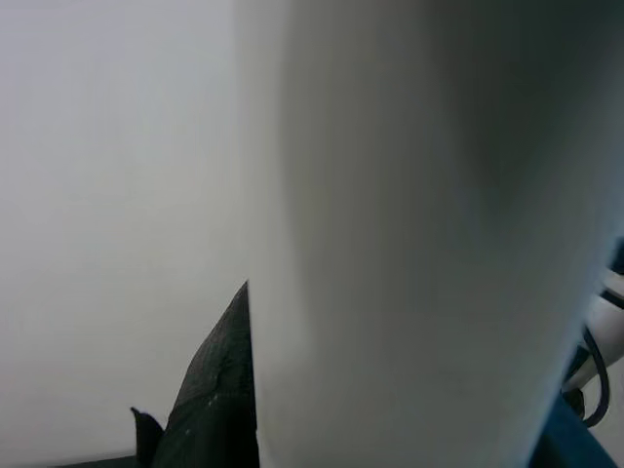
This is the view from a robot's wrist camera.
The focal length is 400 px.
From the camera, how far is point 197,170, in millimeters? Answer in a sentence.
From the viewpoint of this photo, point 197,170 is 366 millimeters away.

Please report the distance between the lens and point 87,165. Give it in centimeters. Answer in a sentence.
Relative to the camera, point 87,165 sits at a depth of 34.7 centimeters.

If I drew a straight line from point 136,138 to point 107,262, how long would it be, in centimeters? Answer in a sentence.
Taking depth into account, point 136,138 and point 107,262 are 12.5 centimeters apart.

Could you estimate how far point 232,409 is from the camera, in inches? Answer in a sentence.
The estimated depth of point 232,409 from the camera is 2.5 inches.

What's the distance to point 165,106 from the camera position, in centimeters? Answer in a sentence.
From where the picture was taken, point 165,106 is about 34.1 centimeters away.

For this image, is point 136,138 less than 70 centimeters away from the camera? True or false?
true

